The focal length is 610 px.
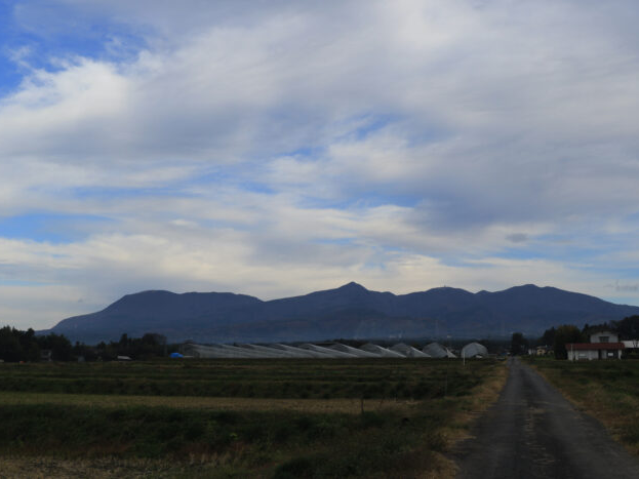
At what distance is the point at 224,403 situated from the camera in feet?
156

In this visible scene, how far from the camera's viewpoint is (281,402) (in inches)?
1927

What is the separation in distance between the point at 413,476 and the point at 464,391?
35167 millimetres

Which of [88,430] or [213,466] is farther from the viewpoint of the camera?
[88,430]

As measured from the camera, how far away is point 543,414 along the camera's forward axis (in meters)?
33.1

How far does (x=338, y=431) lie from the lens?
1186 inches

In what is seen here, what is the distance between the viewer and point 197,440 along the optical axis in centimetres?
3259

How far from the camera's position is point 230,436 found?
32.3 m

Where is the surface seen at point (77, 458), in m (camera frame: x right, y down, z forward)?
(-12.44, 11.30, 31.56)

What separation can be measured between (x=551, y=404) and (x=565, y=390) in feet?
48.1

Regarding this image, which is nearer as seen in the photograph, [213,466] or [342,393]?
[213,466]

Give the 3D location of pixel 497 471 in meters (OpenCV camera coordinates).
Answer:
(5.28, 6.86, 18.10)

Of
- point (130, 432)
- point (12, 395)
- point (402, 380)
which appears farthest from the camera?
point (402, 380)

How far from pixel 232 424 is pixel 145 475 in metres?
9.19

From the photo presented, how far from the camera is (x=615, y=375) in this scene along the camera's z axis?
71.2 meters

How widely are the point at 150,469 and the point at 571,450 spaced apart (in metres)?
17.6

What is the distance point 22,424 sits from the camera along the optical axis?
124 ft

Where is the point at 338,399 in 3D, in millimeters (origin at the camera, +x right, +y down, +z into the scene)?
(1685, 13837, 52926)

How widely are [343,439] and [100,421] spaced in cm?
1742

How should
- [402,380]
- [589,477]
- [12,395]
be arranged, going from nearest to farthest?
[589,477]
[12,395]
[402,380]

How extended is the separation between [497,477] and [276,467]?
687 cm

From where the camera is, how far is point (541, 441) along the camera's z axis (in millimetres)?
23586

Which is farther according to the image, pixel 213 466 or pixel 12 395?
pixel 12 395
